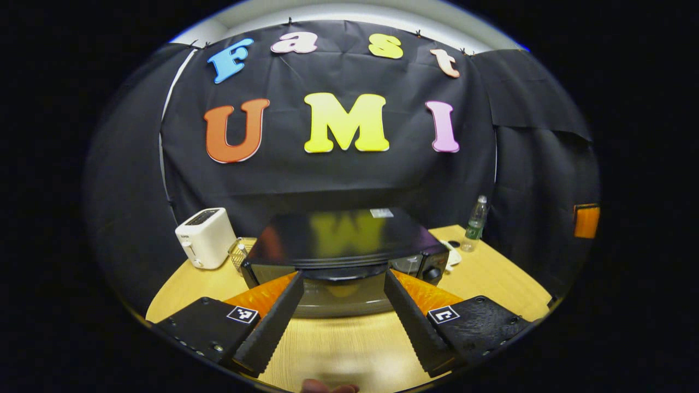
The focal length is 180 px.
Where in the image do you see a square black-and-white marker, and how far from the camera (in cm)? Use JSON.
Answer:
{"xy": [243, 315], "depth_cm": 5.8}

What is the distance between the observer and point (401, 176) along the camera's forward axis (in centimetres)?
69.2

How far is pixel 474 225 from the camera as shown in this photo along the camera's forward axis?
423 millimetres

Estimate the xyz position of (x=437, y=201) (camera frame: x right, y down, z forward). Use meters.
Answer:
(0.414, 0.005, 0.733)

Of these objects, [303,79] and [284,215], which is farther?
[303,79]

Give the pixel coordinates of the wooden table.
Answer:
[491,279]

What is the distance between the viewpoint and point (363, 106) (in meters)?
0.612

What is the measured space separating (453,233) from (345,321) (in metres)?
0.541

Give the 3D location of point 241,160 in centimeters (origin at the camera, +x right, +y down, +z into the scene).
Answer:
(-41.4, -17.8, 56.9)

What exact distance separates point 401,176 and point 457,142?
0.356 meters

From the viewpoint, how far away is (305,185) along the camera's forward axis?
2.113ft

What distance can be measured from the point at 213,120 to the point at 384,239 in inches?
31.46

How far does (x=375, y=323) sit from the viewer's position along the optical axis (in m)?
0.253

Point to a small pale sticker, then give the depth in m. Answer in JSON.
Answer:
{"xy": [380, 213], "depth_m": 0.382}

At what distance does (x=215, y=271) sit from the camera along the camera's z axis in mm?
362

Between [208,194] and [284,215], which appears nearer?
[284,215]

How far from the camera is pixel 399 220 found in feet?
1.109

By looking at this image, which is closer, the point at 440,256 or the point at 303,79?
the point at 440,256

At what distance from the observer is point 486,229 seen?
78.6 cm

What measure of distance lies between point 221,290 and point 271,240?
0.886ft
